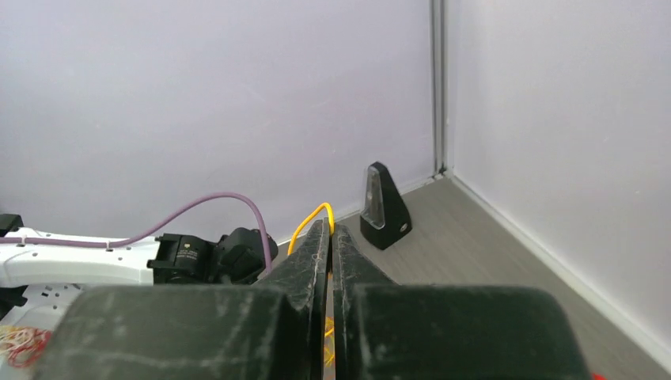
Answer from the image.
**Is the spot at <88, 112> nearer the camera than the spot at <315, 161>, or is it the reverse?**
the spot at <88, 112>

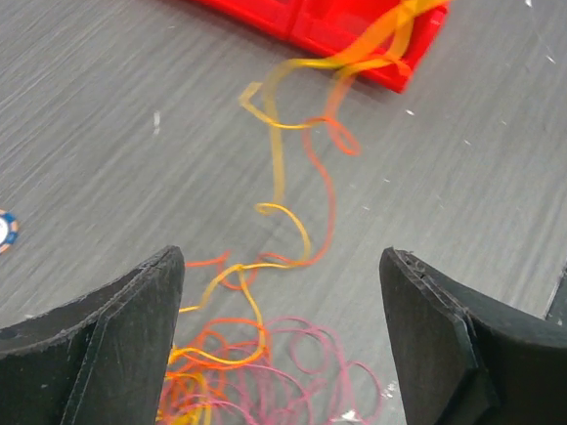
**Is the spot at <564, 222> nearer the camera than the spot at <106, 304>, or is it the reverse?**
the spot at <106, 304>

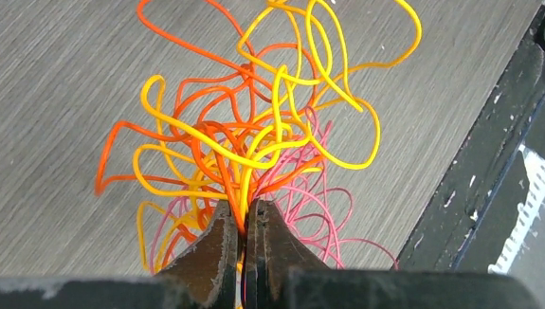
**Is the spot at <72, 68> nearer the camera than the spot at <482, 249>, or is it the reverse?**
the spot at <72, 68>

